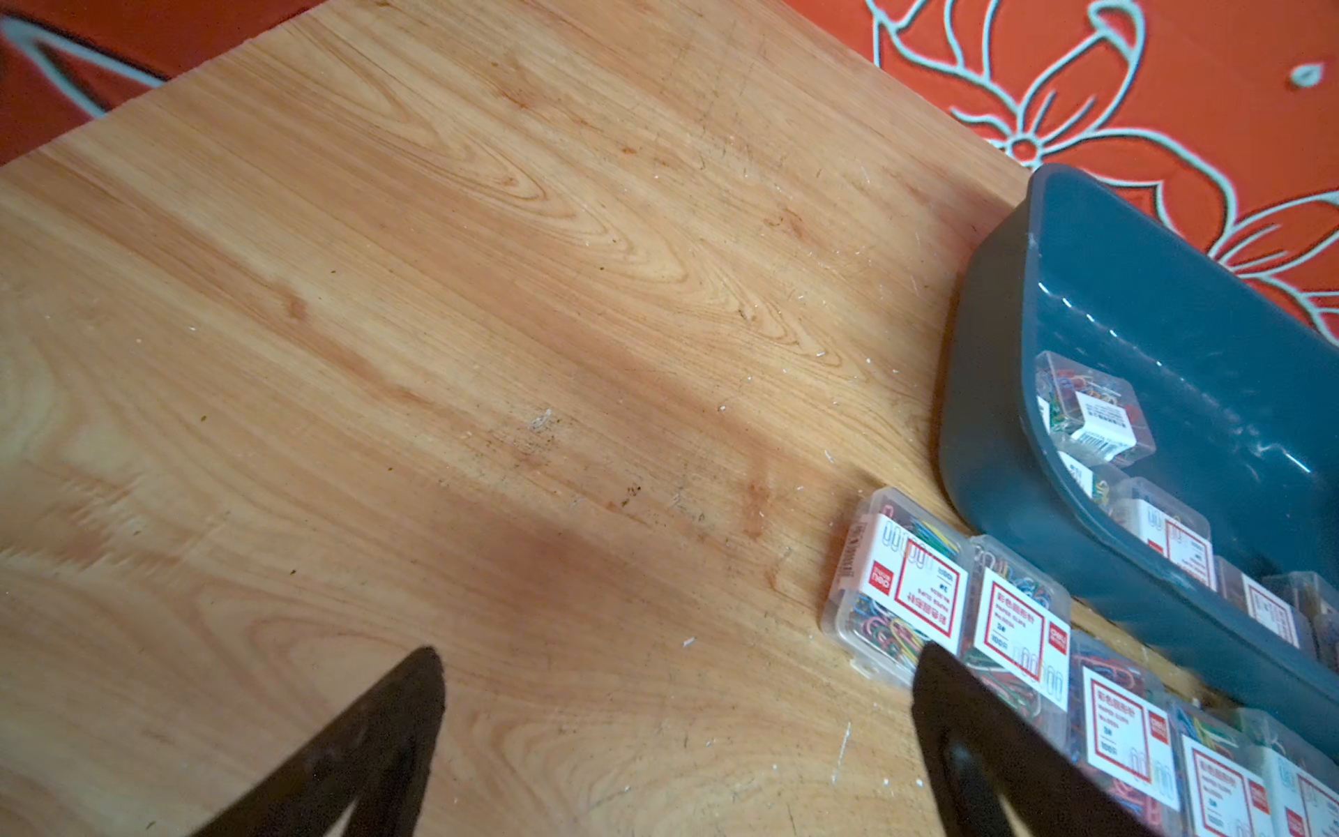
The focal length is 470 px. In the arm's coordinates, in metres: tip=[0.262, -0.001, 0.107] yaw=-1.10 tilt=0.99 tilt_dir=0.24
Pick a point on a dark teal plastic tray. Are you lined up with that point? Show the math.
Dark teal plastic tray: at (1081, 283)
Spot straight below the gripper: (597, 669)
Error right in the image ~ 0.328 m
Error up in the image ~ 0.229 m
Image right, in the arm's axes = (cos(yaw), sin(yaw)) = (cos(-1.10), sin(-1.10)) = (0.454, -0.891)
Image up, in the arm's axes = (-sin(yaw), cos(yaw)) = (0.891, 0.454)
Move = error right * image right + error up * image up = 0.328 * (0.454, -0.891) + 0.229 * (0.891, 0.454) = (0.353, -0.188) m
Target = tip + move = (0.262, -0.001) + (0.353, -0.188) = (0.615, -0.189) m
Length of the move = sqrt(0.353**2 + (-0.188)**2) = 0.400 m
Lined up (within 0.02 m)? 0.400 >= 0.02, so no
